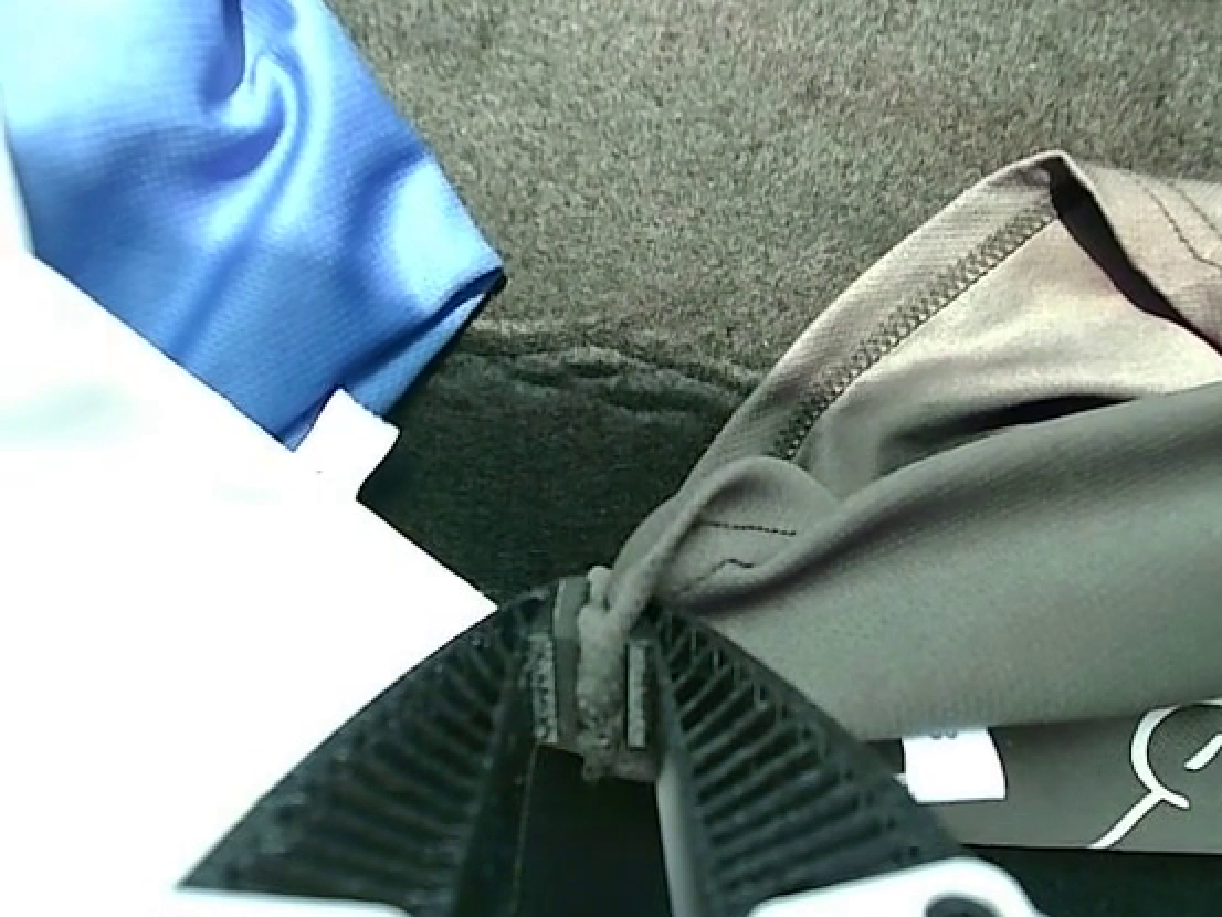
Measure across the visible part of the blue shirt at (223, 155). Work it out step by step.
True size ≈ 6.6 cm
Edge pixels: (59, 271), (361, 59)
Size in pixels = sqrt((361 - 59)^2 + (271 - 59)^2) = 369 px
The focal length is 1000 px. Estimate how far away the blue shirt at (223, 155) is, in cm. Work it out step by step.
Depth = focal length * true size / size in pixels = 1000 * 6.6 / 369 = 17.9 cm
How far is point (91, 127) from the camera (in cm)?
17.1
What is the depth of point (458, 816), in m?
0.09
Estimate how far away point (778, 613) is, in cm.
16.4
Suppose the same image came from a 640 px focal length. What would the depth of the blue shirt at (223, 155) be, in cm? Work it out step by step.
Depth = focal length * true size / size in pixels = 640 * 6.6 / 369 = 11.4 cm
